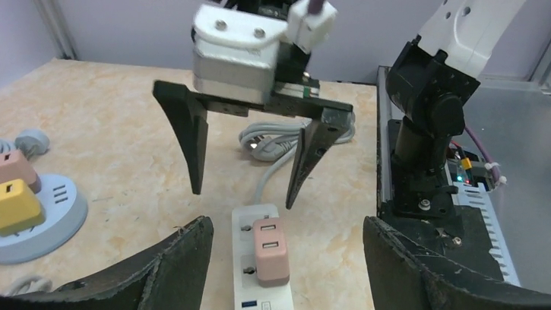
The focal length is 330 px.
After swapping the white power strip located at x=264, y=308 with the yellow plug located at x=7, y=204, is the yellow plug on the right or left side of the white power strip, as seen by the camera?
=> Right
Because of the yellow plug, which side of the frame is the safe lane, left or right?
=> Right
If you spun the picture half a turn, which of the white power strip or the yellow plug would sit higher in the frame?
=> The white power strip
